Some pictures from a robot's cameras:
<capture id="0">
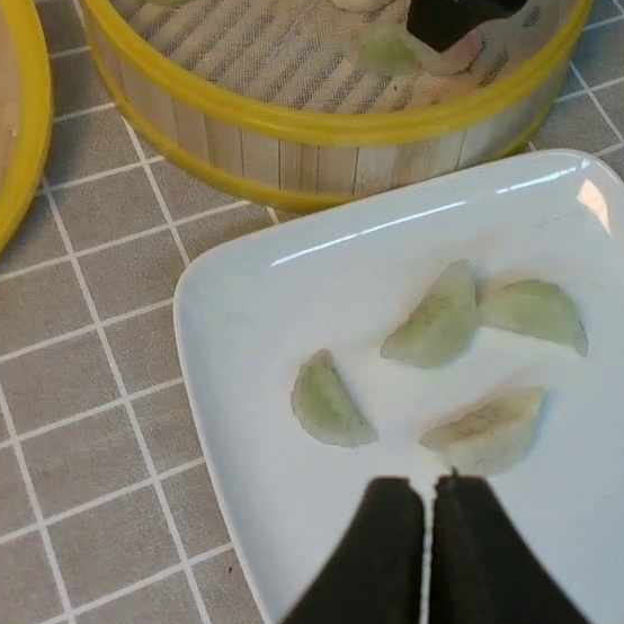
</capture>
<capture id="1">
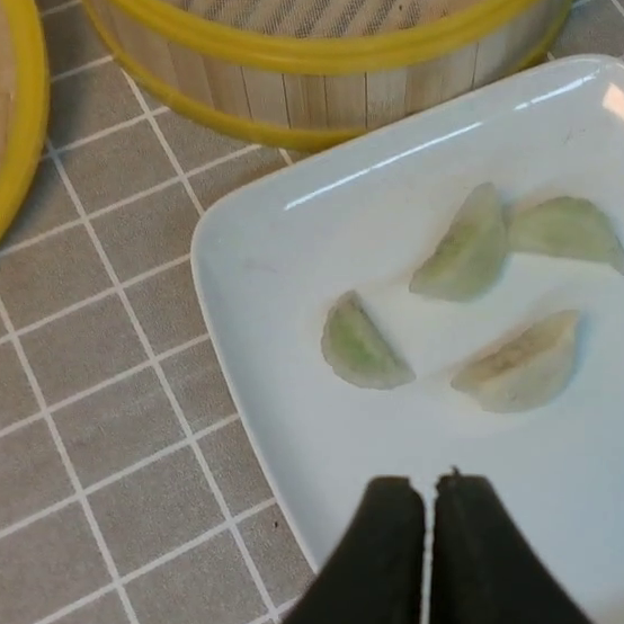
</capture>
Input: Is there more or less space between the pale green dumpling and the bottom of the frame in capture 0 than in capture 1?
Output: Less.
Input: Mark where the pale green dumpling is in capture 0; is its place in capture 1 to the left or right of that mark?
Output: Right.
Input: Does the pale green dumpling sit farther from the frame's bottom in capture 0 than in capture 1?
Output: No.
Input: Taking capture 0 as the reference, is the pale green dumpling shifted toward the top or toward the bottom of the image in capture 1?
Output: Toward the top.
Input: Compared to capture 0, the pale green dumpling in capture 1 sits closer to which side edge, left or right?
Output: Right.
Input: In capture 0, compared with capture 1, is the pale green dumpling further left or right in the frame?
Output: Left.
